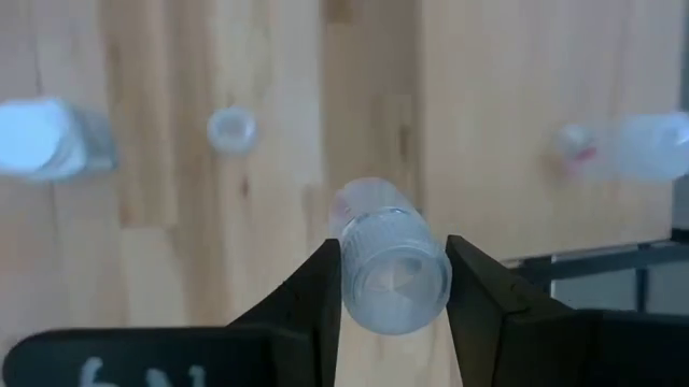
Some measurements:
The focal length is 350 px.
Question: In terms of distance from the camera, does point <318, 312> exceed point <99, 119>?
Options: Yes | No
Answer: No

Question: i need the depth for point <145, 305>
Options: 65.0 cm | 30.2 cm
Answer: 30.2 cm

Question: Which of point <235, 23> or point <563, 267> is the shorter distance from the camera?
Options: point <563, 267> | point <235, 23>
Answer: point <563, 267>

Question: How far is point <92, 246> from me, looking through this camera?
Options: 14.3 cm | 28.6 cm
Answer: 28.6 cm

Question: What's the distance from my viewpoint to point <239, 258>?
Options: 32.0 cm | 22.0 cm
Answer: 32.0 cm

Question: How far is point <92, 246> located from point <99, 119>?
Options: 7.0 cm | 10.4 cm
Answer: 10.4 cm

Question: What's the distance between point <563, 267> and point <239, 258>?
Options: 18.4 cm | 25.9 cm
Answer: 25.9 cm

